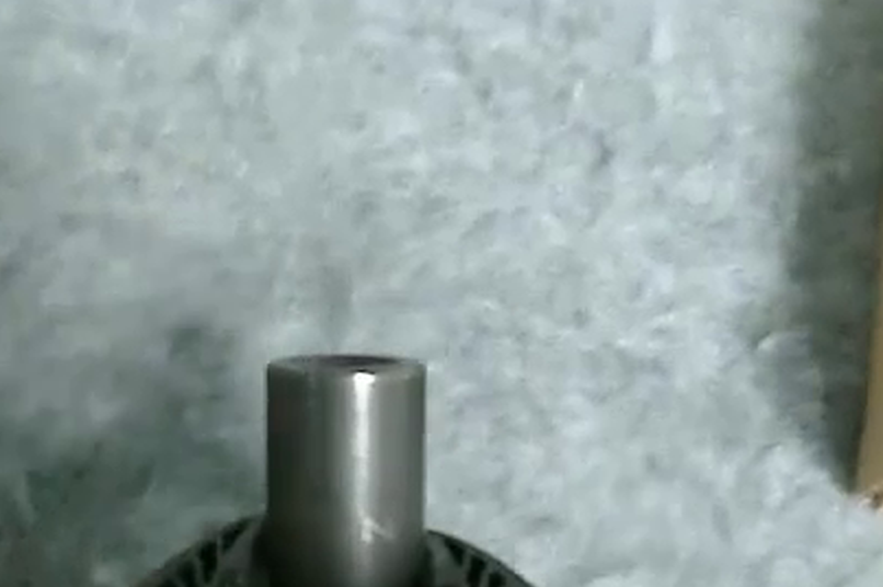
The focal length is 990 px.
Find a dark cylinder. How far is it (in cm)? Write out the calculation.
Pixel: (342, 548)
Endpoints: (266, 518), (421, 518)
Span in pixels = 421 − 266 = 155 px
True span ≈ 1.8 cm
Depth = focal length × true span ÷ span in pixels = 990 × 1.8 ÷ 155 = 11.5 cm
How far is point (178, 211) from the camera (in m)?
0.188
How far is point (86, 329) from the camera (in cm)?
17.7
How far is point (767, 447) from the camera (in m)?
0.184
